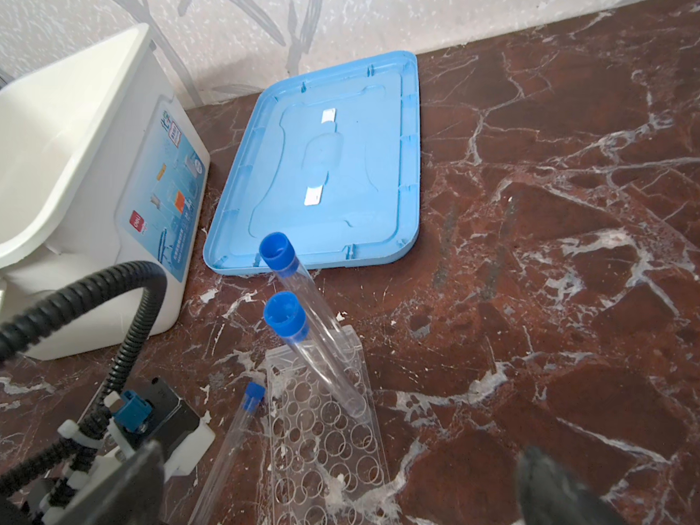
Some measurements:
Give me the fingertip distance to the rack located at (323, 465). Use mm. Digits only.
201

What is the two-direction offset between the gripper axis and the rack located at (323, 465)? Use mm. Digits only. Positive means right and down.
[-6, 165]

